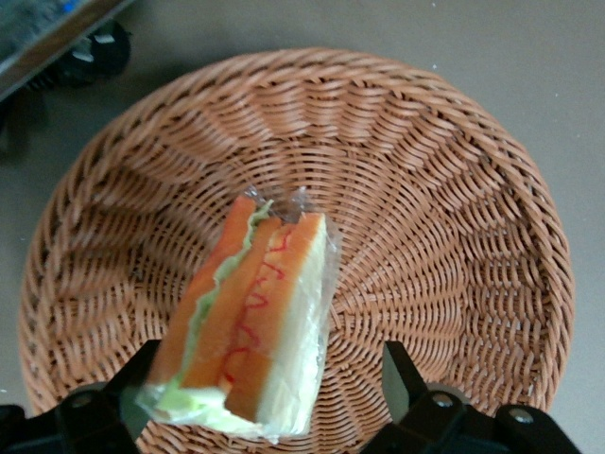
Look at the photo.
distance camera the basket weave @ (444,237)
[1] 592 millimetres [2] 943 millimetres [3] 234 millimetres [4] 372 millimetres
3
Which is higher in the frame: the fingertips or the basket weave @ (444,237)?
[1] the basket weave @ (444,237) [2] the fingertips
1
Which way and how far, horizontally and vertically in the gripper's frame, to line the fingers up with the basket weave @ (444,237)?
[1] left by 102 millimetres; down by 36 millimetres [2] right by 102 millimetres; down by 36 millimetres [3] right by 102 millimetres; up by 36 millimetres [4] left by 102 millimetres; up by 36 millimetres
3
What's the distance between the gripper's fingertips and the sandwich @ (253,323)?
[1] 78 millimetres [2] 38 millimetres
2
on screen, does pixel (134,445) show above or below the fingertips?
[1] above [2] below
2
